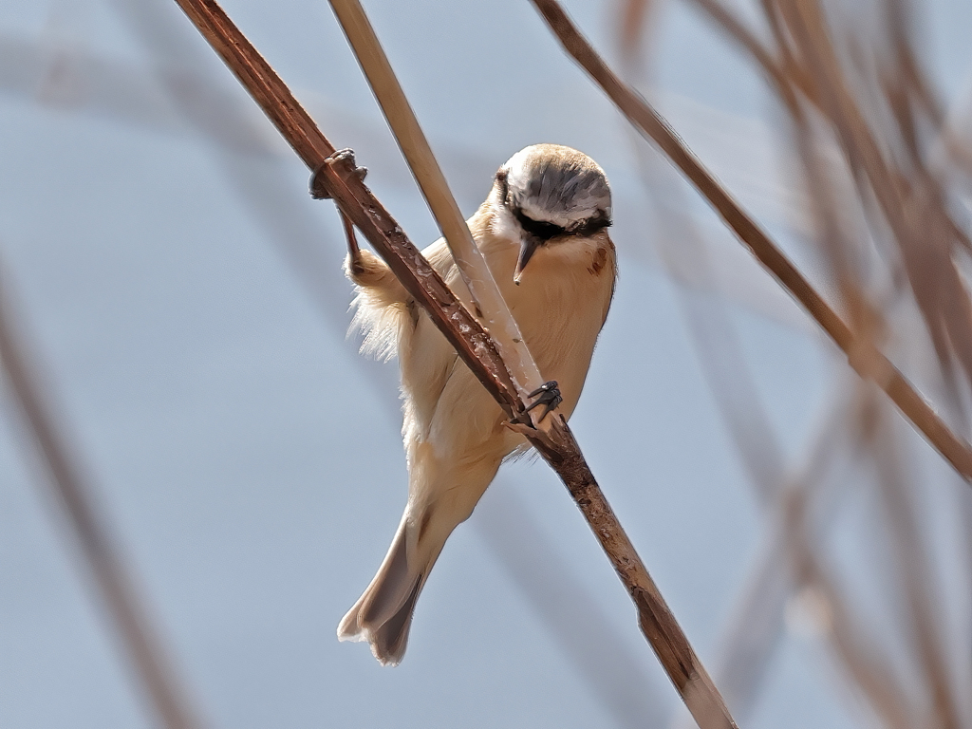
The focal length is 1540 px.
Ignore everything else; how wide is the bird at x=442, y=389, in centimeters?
4.7 cm
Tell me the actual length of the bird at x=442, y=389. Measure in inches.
4.0 in
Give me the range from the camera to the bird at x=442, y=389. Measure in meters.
0.294 m
